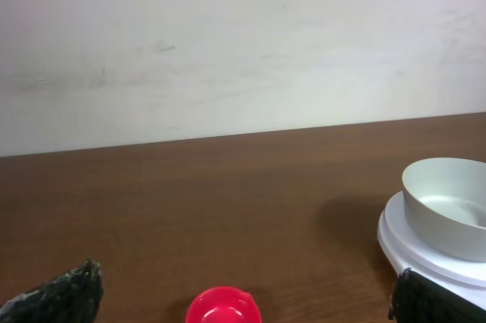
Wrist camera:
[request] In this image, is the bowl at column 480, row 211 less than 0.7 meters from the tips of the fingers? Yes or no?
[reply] yes
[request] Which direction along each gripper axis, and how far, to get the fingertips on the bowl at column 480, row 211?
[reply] 0.236 meters right, 0.104 meters down and 0.201 meters forward
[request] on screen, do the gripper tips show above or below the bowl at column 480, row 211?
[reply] below
